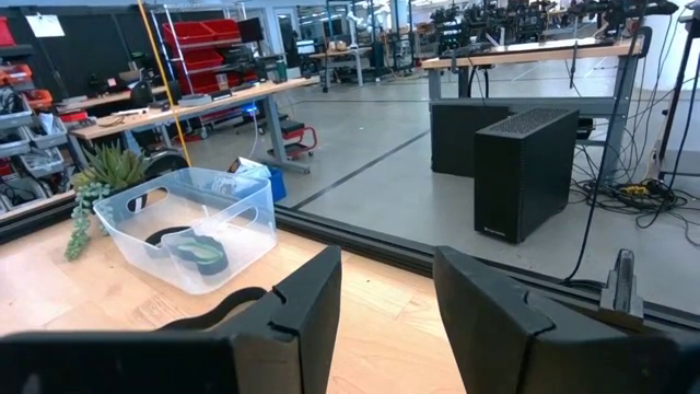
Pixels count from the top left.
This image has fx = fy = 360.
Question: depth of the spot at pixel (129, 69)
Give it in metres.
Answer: 3.802

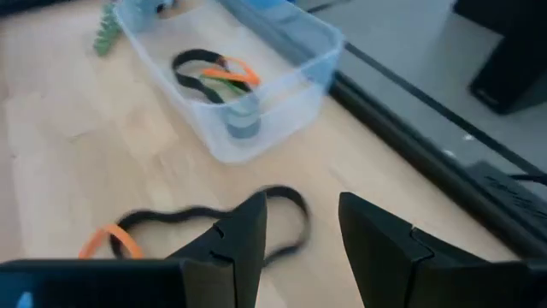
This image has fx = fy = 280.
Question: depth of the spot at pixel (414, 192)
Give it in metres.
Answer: 0.227

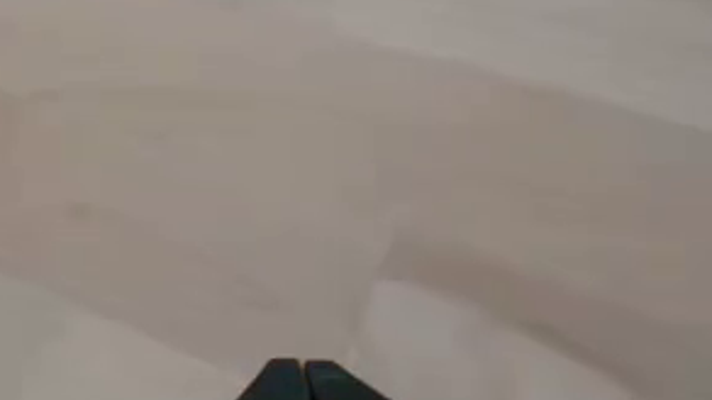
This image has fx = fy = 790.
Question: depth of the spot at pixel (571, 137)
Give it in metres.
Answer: 0.189

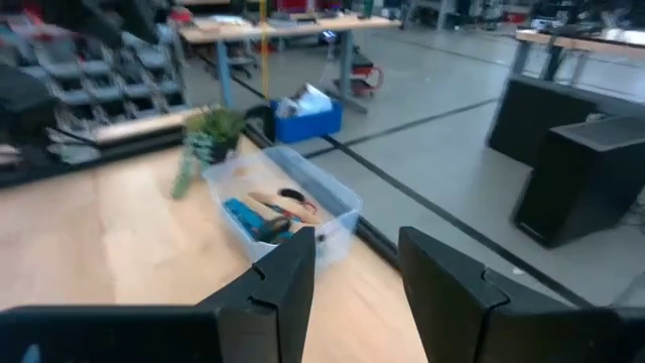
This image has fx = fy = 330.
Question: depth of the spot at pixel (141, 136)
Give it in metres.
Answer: 0.671

